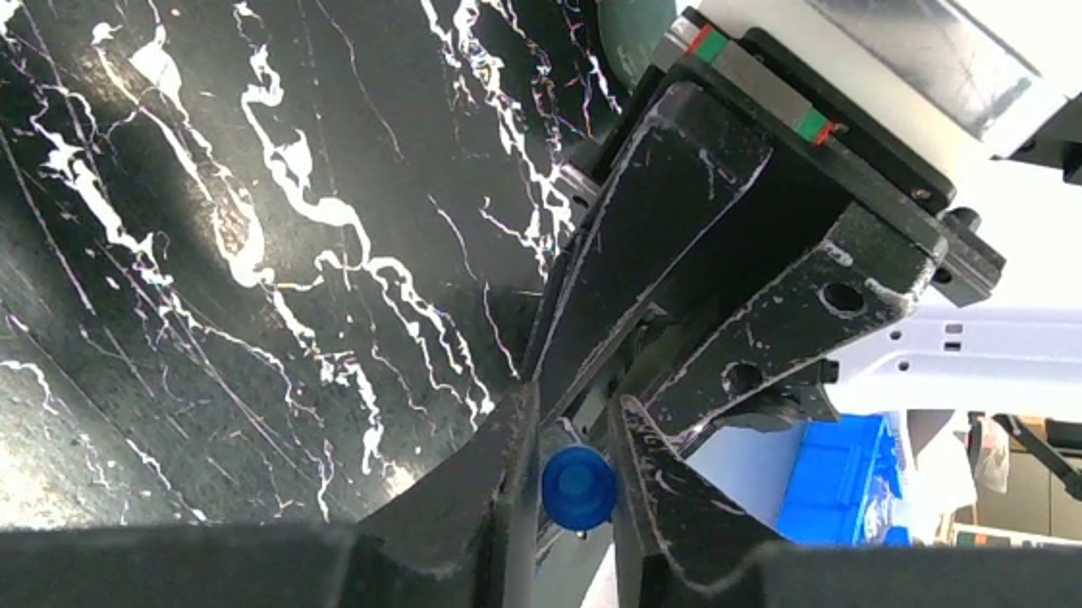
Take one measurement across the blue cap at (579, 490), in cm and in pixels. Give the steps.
Physical size ≈ 1.4 cm
Edge pixels: (579, 444), (579, 529)
Apparent size = 529 − 444 = 85 px
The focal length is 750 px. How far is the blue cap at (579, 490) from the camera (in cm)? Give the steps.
Depth = focal length × physical size ÷ apparent size = 750 × 1.4 ÷ 85 = 12.4 cm
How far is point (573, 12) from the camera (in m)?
0.48
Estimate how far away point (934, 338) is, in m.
0.41
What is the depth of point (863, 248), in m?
0.13
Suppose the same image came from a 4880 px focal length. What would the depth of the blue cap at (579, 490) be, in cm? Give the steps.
Depth = focal length × physical size ÷ apparent size = 4880 × 1.4 ÷ 85 = 80.4 cm
